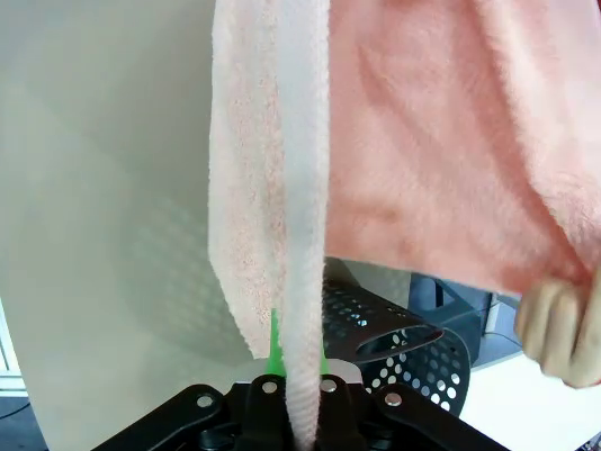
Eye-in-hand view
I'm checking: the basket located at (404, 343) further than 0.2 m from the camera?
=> Yes
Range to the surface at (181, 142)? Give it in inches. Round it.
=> Around 18 in.
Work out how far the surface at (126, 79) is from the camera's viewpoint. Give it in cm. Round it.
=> It's 43 cm away.
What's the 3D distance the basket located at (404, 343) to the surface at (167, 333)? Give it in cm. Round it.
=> I'd say 31 cm.
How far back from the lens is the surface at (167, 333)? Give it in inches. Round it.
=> It's about 20 in away.
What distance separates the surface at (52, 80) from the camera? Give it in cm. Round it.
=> Its depth is about 40 cm.
